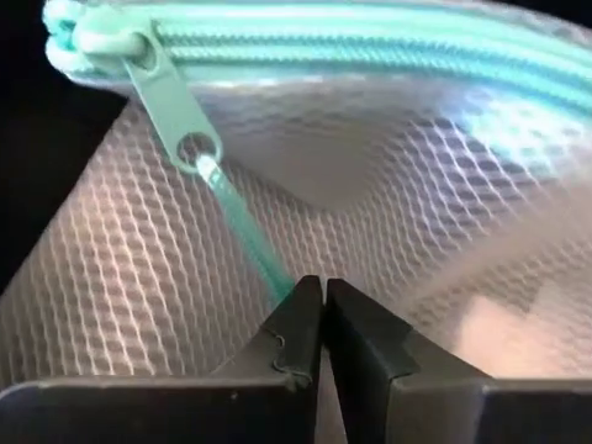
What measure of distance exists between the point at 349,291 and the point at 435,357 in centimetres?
3.2

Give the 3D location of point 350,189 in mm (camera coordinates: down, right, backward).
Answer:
(-11, 18, -130)

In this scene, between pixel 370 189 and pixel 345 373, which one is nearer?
pixel 345 373

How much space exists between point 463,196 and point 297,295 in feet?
0.22

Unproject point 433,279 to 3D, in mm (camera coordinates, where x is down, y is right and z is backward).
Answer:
(18, 43, -125)

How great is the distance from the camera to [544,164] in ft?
0.42

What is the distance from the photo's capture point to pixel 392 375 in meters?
0.06

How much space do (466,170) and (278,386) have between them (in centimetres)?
11.0

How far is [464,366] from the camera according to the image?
0.06 meters

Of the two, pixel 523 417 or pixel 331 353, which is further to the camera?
pixel 331 353

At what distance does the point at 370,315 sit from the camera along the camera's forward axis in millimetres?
81

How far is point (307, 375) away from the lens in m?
0.06

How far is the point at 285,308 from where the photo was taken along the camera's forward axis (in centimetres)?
8.2

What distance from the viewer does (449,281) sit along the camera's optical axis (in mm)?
125

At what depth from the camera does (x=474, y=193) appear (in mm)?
124

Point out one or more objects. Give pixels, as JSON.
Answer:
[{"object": "mesh pouch", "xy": [408, 234]}]
